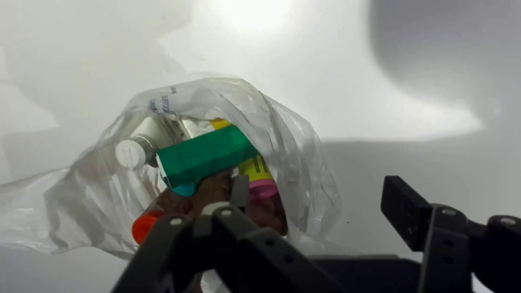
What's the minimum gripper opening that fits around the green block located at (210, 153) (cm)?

4.6 centimetres

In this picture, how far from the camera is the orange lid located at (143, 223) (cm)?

32.9 centimetres

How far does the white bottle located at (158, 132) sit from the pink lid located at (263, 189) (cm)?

13.9 centimetres

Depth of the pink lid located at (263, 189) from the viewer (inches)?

14.4 inches

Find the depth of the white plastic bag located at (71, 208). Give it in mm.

344 millimetres

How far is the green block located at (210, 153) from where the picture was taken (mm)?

323 millimetres

